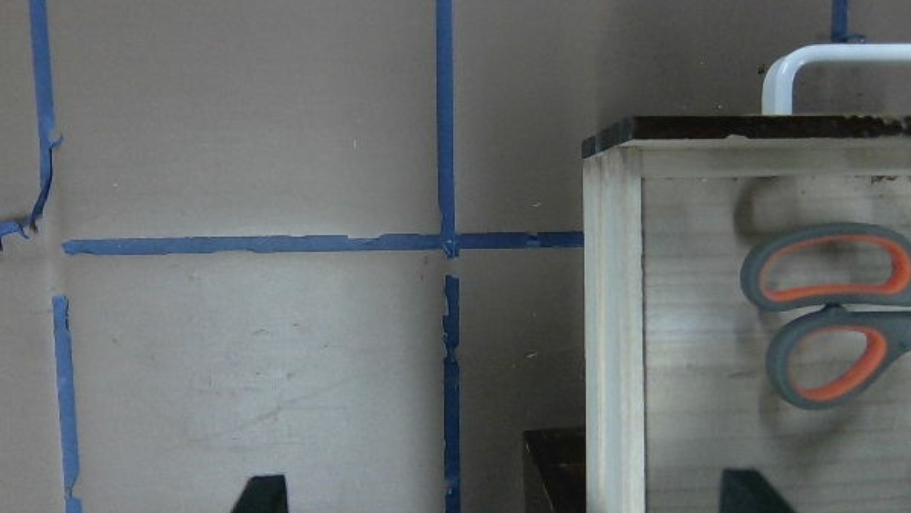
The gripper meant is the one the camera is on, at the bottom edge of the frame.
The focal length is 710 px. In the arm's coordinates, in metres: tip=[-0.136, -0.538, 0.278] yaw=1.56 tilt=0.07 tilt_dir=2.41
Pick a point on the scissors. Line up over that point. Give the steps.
Scissors: pixel (829, 329)
Going straight down, the gripper lands at: (445, 302)
Error right in the image ≈ 0.172 m
Error up in the image ≈ 0.002 m
Image right, in the arm's axes = (cos(yaw), sin(yaw)) = (cos(1.56), sin(1.56)) = (0.011, 1.000)
Image up, in the arm's axes = (-sin(yaw), cos(yaw)) = (-1.000, 0.011)
Move = error right × image right + error up × image up = 0.172 × (0.011, 1.000) + 0.002 × (-1.000, 0.011) = (0.000, 0.172) m
Goal = tip + move = (-0.136, -0.538) + (0.000, 0.172) = (-0.136, -0.366) m
Length of the move = √(0.000² + 0.172²) = 0.172 m
Lined up already (within 0.02 m)? 0.172 ≥ 0.02, so no
